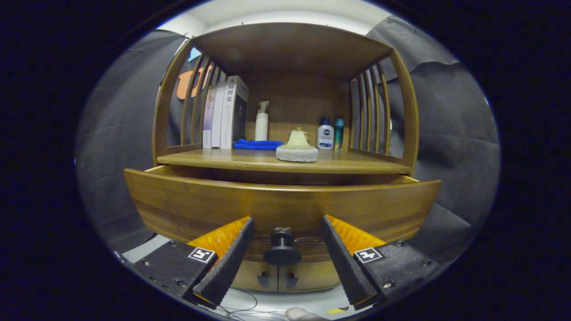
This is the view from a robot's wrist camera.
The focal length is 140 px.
Query: Measure the straight-line distance from the pulled-out drawer at <187, 203> to pixel <207, 107>. (Unit: centimetres) Just the number.
Result: 37.2
Query: Measure the straight-line distance from pixel <349, 89> to pixel <391, 81>. (Unit: centimetres) Just the number.
Result: 49.1
Query: Measure the straight-line distance from pixel <221, 115> to pixel <370, 113>. (Unit: centimetres) Just the number.
Result: 46.3
Query: Measure the straight-line distance from pixel <199, 131> to pixel <270, 147>. (Unit: centimetres) Just the number.
Result: 24.1
